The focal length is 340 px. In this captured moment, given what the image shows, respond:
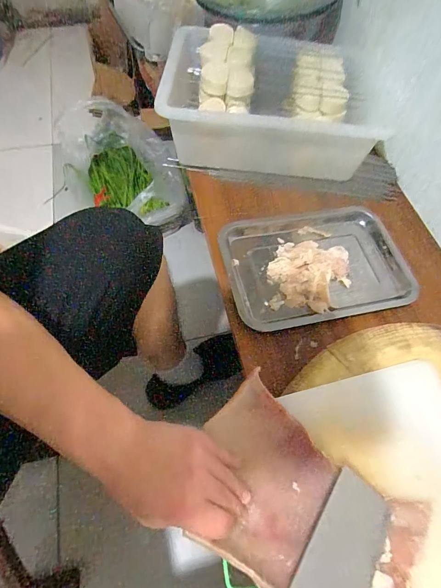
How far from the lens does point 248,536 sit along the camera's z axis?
32.5 cm

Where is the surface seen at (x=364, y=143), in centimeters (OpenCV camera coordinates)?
(25.6, -26.7, 60.4)

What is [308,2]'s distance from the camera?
0.702 m

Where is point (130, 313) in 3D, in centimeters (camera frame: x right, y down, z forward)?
(-13.0, 2.8, 49.2)

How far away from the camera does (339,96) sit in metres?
0.603

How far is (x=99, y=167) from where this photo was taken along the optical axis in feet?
3.313

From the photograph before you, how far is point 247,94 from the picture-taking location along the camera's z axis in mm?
593

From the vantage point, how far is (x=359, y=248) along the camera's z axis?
0.607m

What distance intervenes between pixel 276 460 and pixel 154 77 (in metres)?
0.955

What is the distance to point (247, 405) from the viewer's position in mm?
370

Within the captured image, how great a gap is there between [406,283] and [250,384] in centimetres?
37.1

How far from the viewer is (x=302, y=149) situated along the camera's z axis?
624 mm

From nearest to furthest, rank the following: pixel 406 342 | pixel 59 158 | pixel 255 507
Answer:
pixel 255 507 → pixel 406 342 → pixel 59 158

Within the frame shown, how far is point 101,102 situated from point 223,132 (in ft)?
1.483

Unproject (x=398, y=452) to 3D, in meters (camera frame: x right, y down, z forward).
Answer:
(0.201, 0.179, 0.385)

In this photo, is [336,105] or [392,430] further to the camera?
[336,105]

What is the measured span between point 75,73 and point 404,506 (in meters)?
1.008

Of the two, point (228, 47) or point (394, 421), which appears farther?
point (228, 47)

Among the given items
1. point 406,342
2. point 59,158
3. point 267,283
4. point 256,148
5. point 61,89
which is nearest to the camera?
point 406,342

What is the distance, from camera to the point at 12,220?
1.008 meters

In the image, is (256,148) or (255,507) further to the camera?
(256,148)

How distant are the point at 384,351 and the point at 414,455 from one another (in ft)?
0.411

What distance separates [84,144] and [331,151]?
0.700m
